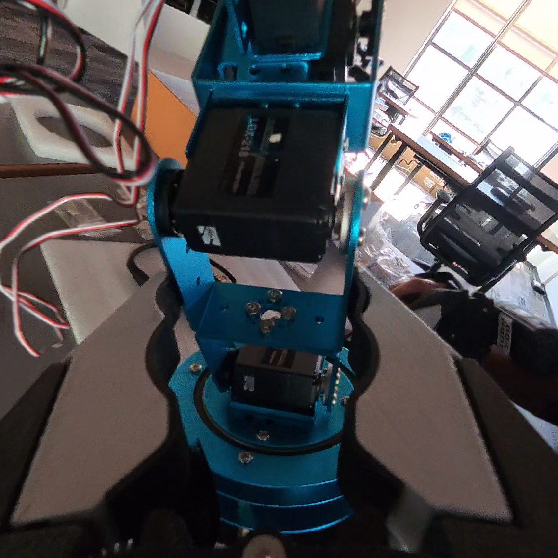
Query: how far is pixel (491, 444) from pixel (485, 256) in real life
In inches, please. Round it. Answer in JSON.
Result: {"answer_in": 100}
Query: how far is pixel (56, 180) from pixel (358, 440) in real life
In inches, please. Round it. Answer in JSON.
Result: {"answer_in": 18}
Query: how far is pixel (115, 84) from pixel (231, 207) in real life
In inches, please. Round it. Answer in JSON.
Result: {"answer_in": 121}
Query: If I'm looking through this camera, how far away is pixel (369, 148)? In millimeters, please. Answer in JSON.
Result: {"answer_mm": 4040}
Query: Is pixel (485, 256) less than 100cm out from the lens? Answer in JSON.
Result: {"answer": false}
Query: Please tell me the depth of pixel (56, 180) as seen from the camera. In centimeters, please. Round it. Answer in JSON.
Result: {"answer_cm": 42}
